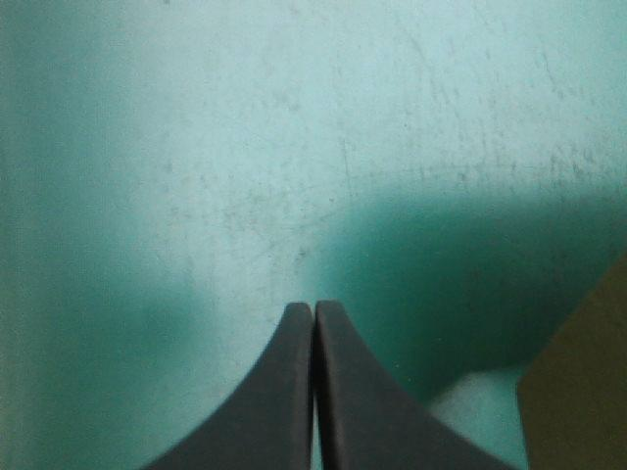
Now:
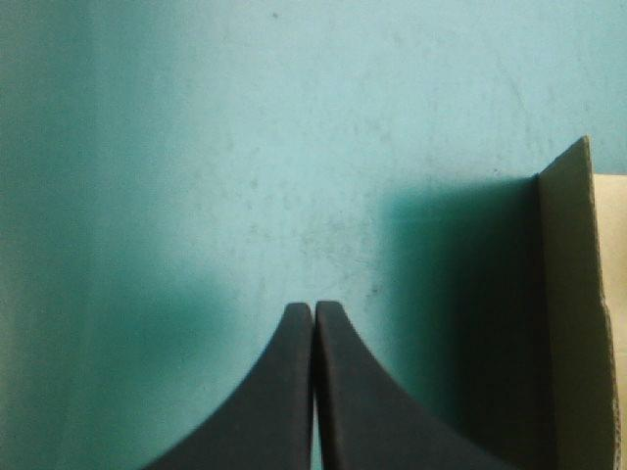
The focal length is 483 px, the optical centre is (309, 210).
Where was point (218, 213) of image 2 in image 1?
[136, 201]
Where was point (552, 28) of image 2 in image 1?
out of view
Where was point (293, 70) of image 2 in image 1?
[192, 52]
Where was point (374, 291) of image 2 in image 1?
[302, 254]
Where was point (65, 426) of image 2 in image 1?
[10, 421]
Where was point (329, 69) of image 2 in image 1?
[229, 47]
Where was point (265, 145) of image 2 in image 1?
[175, 129]
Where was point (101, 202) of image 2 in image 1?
[13, 204]
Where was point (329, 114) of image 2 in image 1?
[235, 91]
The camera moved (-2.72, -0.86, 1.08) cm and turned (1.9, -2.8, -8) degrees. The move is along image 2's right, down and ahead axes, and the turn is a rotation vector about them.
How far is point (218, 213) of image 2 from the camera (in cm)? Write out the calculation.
In image 1: (136, 201)
Lens distortion: small
Without the rotation = (136, 201) rotated by (-1.9, 2.8, 8) degrees = (164, 195)
Disparity in x = 164 - 218 = -54 px
Pixels from centre = 164 - 309 = -145 px
Depth = (focal length × move right - pixels from centre × move ahead) / disparity = (483 × (-2.72) - (-145) × 1.08) / (-54) = (-1313.76 - (-156.6)) / (-54) = -1157.16 / (-54) = 21.4 cm
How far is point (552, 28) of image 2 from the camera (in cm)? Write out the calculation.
In image 1: out of view, so can't triangulate
Depth ≈ 29.6 cm
